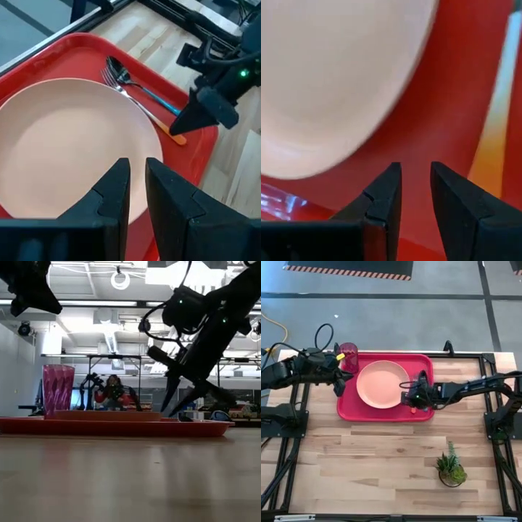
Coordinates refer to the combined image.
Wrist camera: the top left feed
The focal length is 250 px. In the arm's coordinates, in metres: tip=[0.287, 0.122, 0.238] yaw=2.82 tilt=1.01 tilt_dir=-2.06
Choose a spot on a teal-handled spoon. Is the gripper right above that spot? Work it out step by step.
Teal-handled spoon: pixel (161, 101)
Going straight down, the gripper lands at: (79, 256)
Error right in the picture ≈ 0.135 m
Error up in the picture ≈ 0.276 m
Picture right, in the arm's axes = (cos(yaw), sin(yaw)) = (cos(2.82), sin(2.82)) = (-0.949, 0.316)
Picture up, in the arm's axes = (-sin(yaw), cos(yaw)) = (-0.316, -0.949)
Move = error right * picture right + error up * picture up = 0.135 * (-0.949, 0.316) + 0.276 * (-0.316, -0.949) = (-0.215, -0.219) m
Target = tip + move = (0.287, 0.122) + (-0.215, -0.219) = (0.072, -0.097) m
Distance to move = sqrt((-0.215)^2 + (-0.219)^2) = 0.307 m
Lined up (within 0.02 m)? 0.307 >= 0.02, so no
